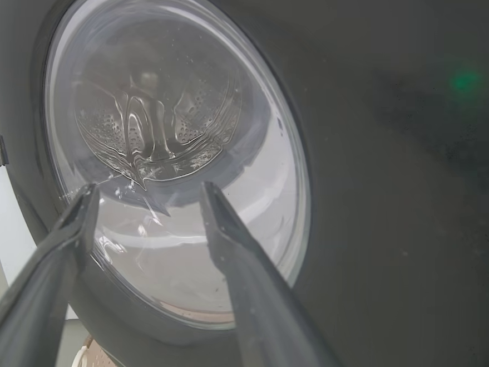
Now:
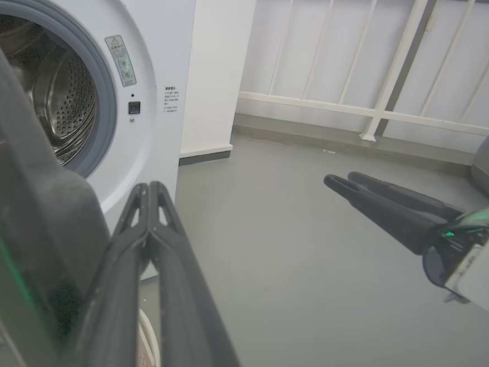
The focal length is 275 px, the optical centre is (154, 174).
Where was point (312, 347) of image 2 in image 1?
out of view
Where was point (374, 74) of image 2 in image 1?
out of view
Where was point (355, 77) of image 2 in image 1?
out of view
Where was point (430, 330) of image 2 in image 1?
out of view
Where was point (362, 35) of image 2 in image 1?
out of view
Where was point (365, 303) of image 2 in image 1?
out of view
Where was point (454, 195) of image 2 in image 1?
out of view
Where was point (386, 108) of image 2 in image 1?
out of view
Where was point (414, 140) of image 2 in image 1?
out of view
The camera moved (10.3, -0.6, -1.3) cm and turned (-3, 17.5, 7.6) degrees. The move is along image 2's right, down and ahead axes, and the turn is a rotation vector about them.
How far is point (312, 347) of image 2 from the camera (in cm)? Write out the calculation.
Same point in image 1: out of view, so can't triangulate
Depth ~ 60.2 cm
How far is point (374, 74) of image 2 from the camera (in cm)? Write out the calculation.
Same point in image 1: out of view, so can't triangulate
Depth ~ 145.0 cm
